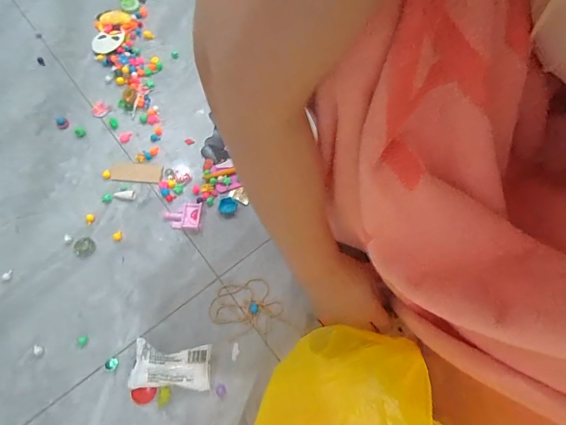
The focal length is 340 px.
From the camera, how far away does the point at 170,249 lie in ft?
1.655

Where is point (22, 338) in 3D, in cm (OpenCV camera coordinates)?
(-34.6, 16.7, 45.3)

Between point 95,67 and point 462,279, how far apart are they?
67.6 cm

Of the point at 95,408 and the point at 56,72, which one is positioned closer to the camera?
the point at 95,408

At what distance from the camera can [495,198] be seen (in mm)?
245

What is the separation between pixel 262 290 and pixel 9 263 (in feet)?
1.195

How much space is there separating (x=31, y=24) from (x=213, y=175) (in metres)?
0.495

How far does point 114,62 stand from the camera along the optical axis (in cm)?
61.0

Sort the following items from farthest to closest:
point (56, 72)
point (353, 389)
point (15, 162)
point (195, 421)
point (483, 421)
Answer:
point (56, 72) → point (15, 162) → point (195, 421) → point (483, 421) → point (353, 389)

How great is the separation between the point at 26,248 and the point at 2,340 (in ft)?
0.414

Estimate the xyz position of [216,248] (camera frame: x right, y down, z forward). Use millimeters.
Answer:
(-100, 53, 513)

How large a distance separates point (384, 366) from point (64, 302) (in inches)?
16.73

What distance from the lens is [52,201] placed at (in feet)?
1.723

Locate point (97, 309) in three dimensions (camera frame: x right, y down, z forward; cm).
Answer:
(-25.7, 13.5, 47.2)

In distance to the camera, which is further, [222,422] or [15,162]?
[15,162]

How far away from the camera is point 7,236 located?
1.646ft

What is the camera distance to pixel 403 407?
1.014 ft

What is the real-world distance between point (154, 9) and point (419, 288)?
0.717 m

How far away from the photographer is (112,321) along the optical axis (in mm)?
467

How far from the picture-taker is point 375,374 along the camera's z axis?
32.9cm

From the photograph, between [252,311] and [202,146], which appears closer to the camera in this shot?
[252,311]

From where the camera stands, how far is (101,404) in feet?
1.419

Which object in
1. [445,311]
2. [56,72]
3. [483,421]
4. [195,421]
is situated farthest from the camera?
[56,72]
